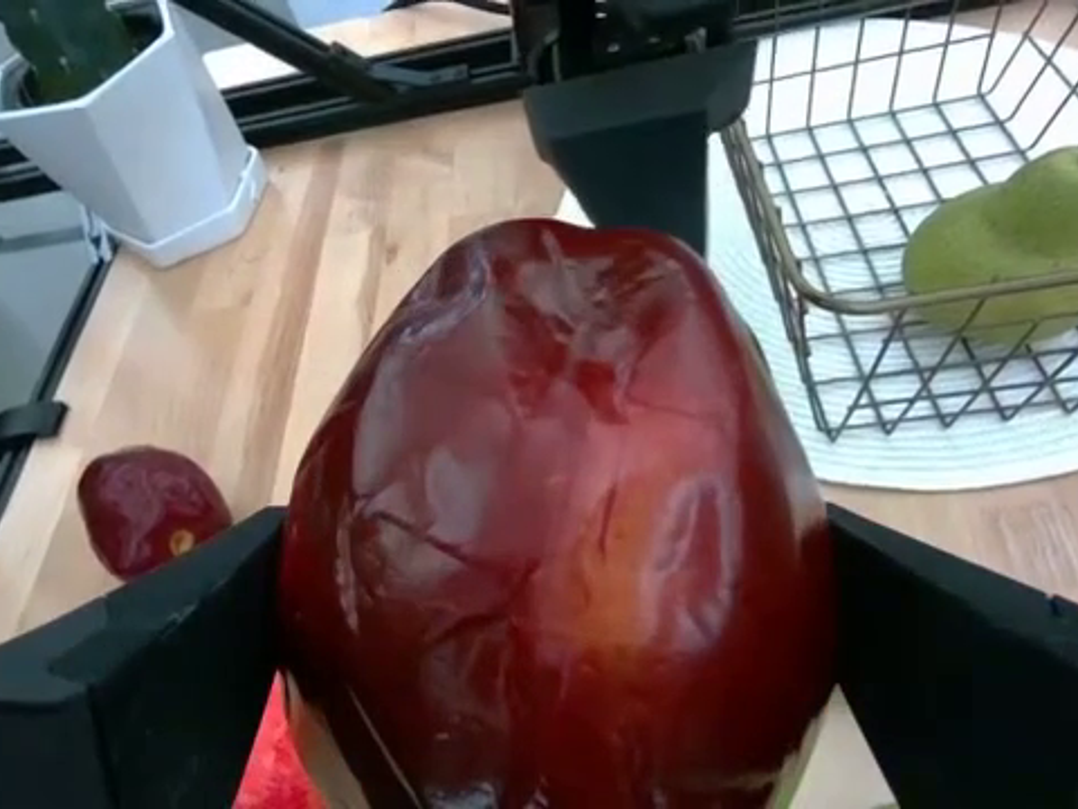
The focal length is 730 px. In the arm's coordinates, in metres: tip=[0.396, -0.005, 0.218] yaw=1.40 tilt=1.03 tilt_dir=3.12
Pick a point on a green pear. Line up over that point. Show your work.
Green pear: pixel (1020, 228)
Spot straight below the gripper: (541, 532)
Offset right in the image ≈ 0.193 m
Offset up in the image ≈ 0.196 m
Image right, in the arm's axes = (cos(yaw), sin(yaw)) = (cos(1.40), sin(1.40)) = (0.170, 0.985)
Image up, in the arm's axes = (-sin(yaw), cos(yaw)) = (-0.985, 0.170)
Move = offset right * image right + offset up * image up = 0.193 * (0.170, 0.985) + 0.196 * (-0.985, 0.170) = (-0.160, 0.223) m
Target = tip + move = (0.396, -0.005) + (-0.160, 0.223) = (0.236, 0.218) m
Length of the move = sqrt((-0.160)^2 + 0.223^2) = 0.274 m
Lined up before the move (within 0.02 m)? 0.274 >= 0.02, so no
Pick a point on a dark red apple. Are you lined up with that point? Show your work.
Dark red apple: pixel (151, 504)
Spot straight below the gripper: (541, 532)
Offset right in the image ≈ -0.211 m
Offset up in the image ≈ 0.123 m
Image right, in the arm's axes = (cos(yaw), sin(yaw)) = (cos(1.40), sin(1.40)) = (0.170, 0.985)
Image up, in the arm's axes = (-sin(yaw), cos(yaw)) = (-0.985, 0.170)
Move = offset right * image right + offset up * image up = -0.211 * (0.170, 0.985) + 0.123 * (-0.985, 0.170) = (-0.157, -0.187) m
Target = tip + move = (0.396, -0.005) + (-0.157, -0.187) = (0.239, -0.192) m
Length of the move = sqrt((-0.157)^2 + (-0.187)^2) = 0.244 m
Lined up (within 0.02 m)? 0.244 >= 0.02, so no
